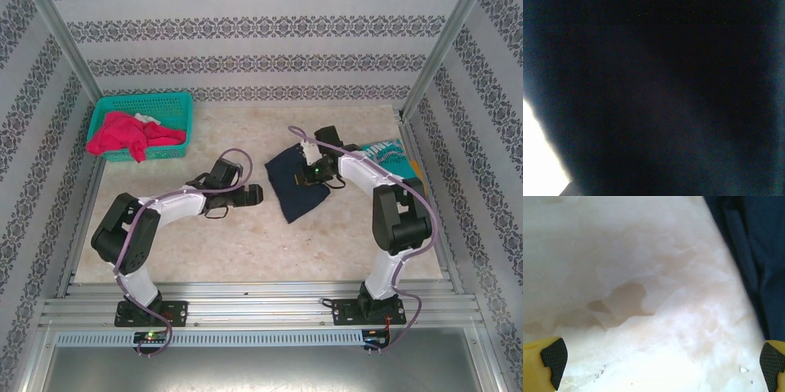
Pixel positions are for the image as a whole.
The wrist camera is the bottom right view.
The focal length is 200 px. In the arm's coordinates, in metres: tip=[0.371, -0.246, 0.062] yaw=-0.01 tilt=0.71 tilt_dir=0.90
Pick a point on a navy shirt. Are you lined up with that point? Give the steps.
Navy shirt: at (777, 245)
Spot straight below the gripper: (632, 331)
Gap right in the picture ~ 0.110 m
Gap up in the picture ~ 0.065 m
Picture right, in the arm's axes = (cos(yaw), sin(yaw)) = (cos(-0.01), sin(-0.01)) = (1.000, -0.010)
Picture up, in the arm's axes = (-sin(yaw), cos(yaw)) = (0.010, 1.000)
Move = gap right * picture right + gap up * picture up = 0.110 * (1.000, -0.010) + 0.065 * (0.010, 1.000) = (0.111, 0.064) m
New position = tip + move = (0.371, -0.246) + (0.111, 0.064) = (0.482, -0.182) m
Distance to move = sqrt(0.111**2 + 0.064**2) = 0.128 m
Lined up (within 0.02 m)? 0.128 >= 0.02, so no
